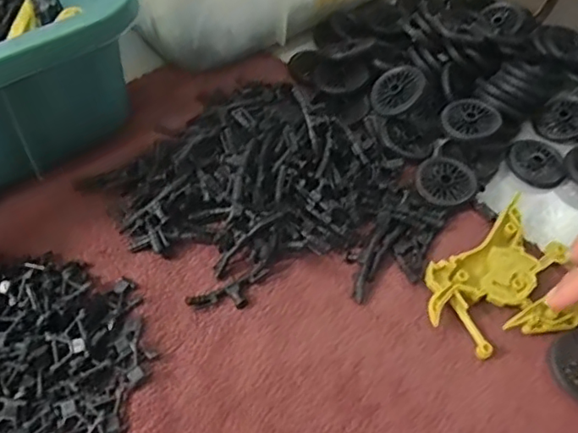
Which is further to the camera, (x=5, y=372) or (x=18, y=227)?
(x=18, y=227)

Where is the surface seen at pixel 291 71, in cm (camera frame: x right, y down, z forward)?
(0.2, -10.6, 43.1)

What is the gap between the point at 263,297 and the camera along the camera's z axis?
316 mm

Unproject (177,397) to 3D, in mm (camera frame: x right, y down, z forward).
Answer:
(-53, 86, 280)

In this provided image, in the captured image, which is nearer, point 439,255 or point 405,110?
point 439,255

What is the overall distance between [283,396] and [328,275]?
0.241 ft

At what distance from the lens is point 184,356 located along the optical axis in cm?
29.4

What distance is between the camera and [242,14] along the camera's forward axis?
1.305 feet

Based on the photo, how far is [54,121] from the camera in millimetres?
332

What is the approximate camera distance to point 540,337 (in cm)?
30.7

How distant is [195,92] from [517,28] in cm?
25.4

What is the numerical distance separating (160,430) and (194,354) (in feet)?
0.13

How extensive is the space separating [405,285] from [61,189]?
0.20 m

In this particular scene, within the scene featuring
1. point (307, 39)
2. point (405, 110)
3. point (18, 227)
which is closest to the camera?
point (18, 227)

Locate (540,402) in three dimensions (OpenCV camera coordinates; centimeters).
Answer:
(12.2, 9.0, 28.8)

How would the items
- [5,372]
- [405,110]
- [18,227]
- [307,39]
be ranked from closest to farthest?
[5,372], [18,227], [405,110], [307,39]

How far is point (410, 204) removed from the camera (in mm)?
350

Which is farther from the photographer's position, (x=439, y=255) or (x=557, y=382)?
(x=439, y=255)

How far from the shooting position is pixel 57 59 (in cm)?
29.9

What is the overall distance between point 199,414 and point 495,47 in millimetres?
320

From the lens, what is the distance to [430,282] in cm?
31.5

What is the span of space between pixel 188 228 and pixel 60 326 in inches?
3.44

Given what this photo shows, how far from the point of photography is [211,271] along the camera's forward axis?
0.32m
